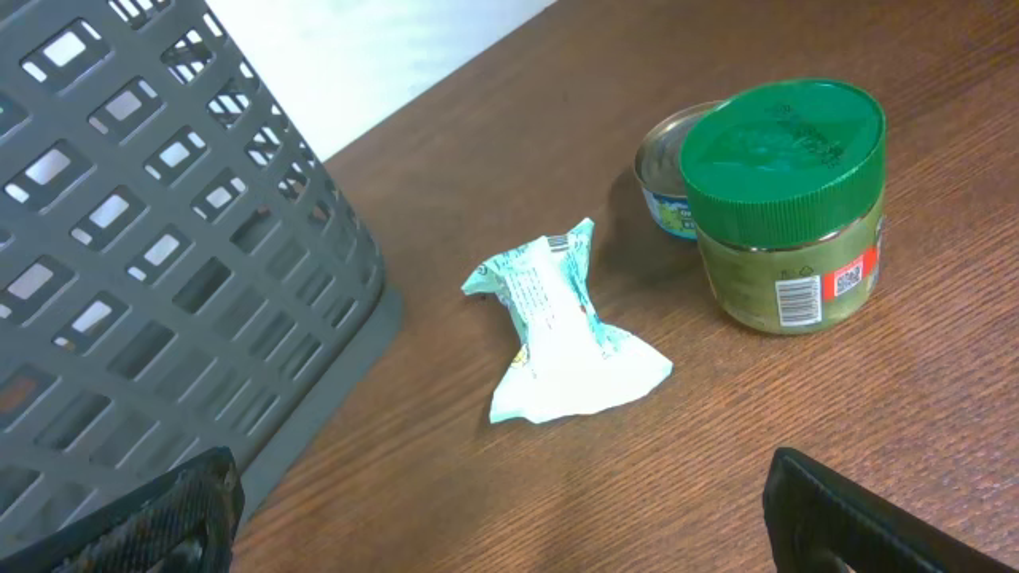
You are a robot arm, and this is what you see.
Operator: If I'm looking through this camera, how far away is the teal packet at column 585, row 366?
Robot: Approximately 22.4 cm.
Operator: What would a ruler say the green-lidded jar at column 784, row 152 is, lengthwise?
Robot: Approximately 10.0 cm.
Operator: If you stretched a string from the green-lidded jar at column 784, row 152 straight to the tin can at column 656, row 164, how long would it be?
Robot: Approximately 10.8 cm.
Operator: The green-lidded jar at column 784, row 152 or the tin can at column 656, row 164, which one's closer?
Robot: The green-lidded jar.
